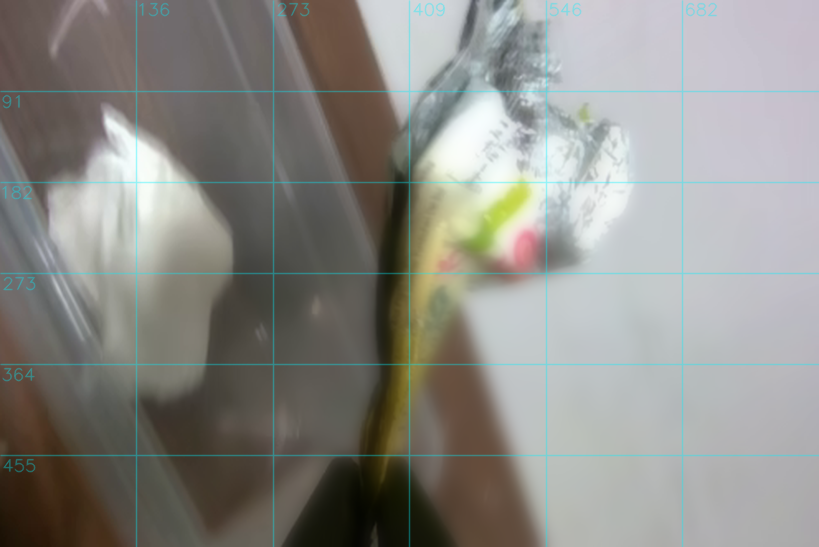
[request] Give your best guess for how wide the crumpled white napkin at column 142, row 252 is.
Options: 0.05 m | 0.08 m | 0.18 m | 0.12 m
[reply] 0.08 m
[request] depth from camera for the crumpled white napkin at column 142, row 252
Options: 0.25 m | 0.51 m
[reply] 0.25 m
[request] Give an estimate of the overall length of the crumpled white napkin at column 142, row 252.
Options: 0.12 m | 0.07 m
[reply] 0.12 m
